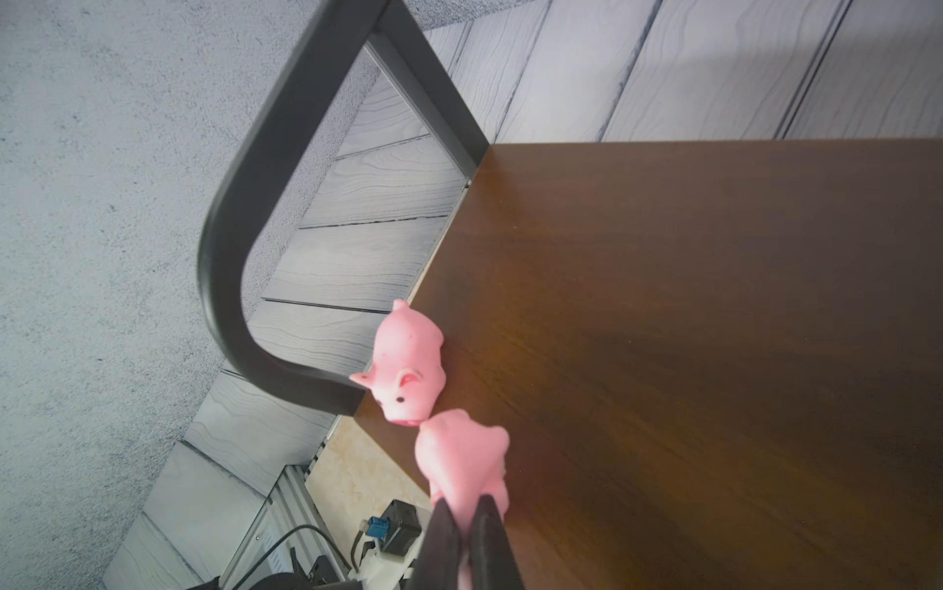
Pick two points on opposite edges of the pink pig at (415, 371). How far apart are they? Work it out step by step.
Real size ≈ 3.3 cm
Endpoints: (374, 348), (443, 387)
Size in pixels = √((443 − 374)² + (387 − 348)²) = 79 px
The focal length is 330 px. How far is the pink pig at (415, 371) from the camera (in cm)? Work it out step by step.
Depth = focal length × real size ÷ size in pixels = 330 × 3.3 ÷ 79 = 13.8 cm
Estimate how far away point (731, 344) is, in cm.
9.9
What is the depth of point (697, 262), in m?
0.111
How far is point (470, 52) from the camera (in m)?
0.469
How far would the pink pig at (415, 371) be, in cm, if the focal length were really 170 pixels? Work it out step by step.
Depth = focal length × real size ÷ size in pixels = 170 × 3.3 ÷ 79 = 7.1 cm
